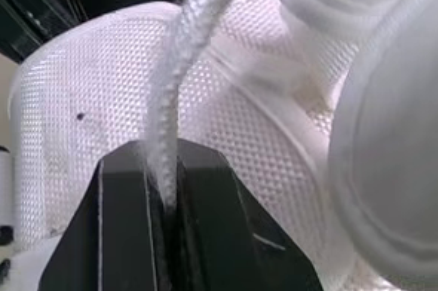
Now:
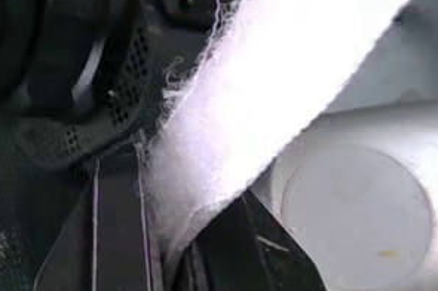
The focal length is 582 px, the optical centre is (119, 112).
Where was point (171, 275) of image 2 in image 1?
on the gripper
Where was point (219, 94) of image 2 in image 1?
moved
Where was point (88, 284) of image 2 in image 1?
on the gripper
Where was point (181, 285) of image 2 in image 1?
on the gripper
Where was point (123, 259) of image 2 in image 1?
on the gripper
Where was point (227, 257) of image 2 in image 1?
on the gripper
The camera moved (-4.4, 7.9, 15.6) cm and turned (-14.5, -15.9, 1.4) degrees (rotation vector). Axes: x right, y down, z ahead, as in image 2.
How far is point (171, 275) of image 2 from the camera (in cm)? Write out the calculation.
Same point in image 1: it moves with the camera, so can't triangulate
Depth ≈ 7.4 cm
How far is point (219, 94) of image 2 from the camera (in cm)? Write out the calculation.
Same point in image 1: it moved, so can't triangulate
Depth ≈ 7.3 cm
